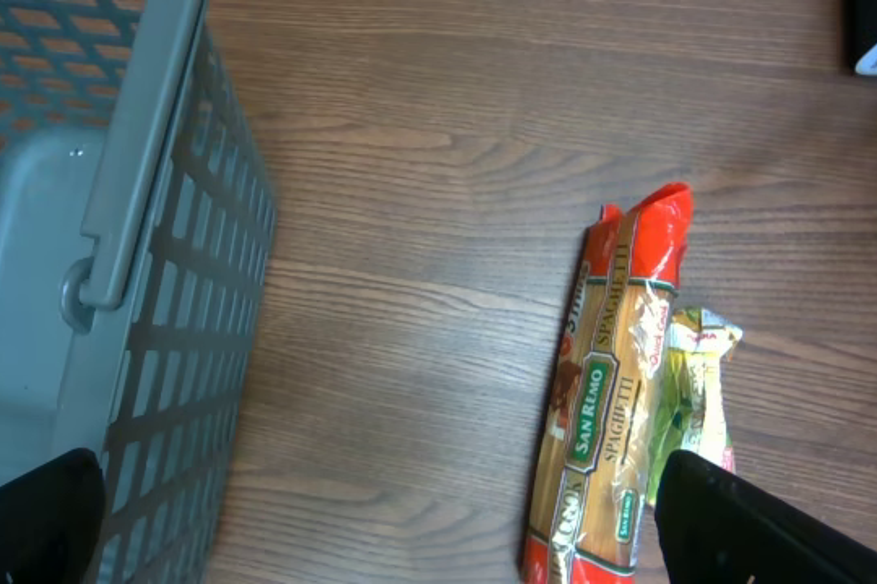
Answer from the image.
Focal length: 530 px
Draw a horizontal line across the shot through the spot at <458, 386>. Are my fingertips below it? Yes.
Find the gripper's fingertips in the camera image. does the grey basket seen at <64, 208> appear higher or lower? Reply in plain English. The grey basket seen at <64, 208> is higher in the camera image.
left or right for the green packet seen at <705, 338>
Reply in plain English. For alignment with the green packet seen at <705, 338>, the direction of travel is right.
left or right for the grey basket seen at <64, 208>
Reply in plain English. For alignment with the grey basket seen at <64, 208>, the direction of travel is left.
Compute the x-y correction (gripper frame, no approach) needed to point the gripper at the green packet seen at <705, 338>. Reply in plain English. In the gripper's frame, pointing the fingers straight at the green packet seen at <705, 338> calls for a shift of 219 millimeters to the right and 105 millimeters down.
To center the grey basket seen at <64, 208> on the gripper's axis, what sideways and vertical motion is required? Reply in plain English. The sideways and vertical offset from the gripper's axis to the grey basket seen at <64, 208> is 261 millimeters to the left and 58 millimeters down.
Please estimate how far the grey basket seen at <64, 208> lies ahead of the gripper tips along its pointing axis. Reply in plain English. The approach-axis offset between the TCP and the grey basket seen at <64, 208> is 358 millimeters.
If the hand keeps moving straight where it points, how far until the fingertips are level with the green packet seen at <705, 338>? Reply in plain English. The along-axis distance from the fingertips to the green packet seen at <705, 338> works out to 225 millimeters.
